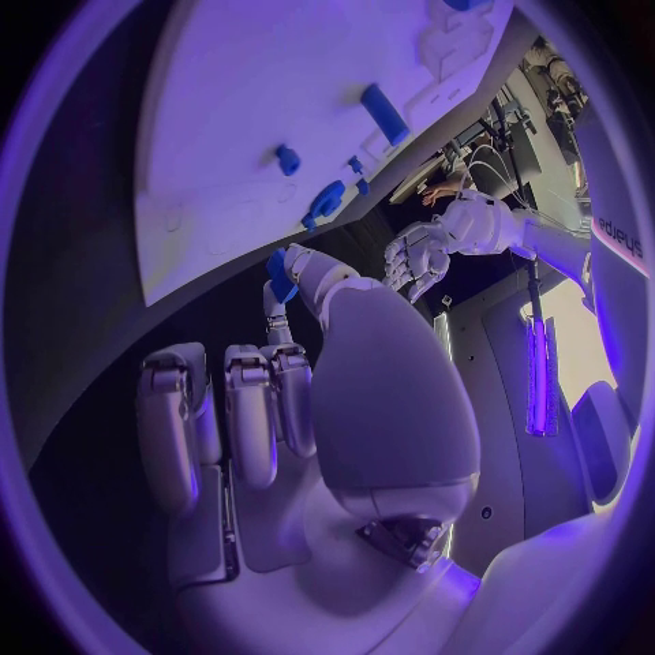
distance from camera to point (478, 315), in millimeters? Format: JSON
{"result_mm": 1881}
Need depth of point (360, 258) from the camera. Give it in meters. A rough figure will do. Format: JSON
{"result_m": 1.34}
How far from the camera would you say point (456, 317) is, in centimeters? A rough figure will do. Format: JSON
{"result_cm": 225}
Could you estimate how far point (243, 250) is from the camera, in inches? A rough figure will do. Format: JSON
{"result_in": 8}
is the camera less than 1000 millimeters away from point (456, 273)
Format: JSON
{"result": false}
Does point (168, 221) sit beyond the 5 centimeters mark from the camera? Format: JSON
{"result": true}
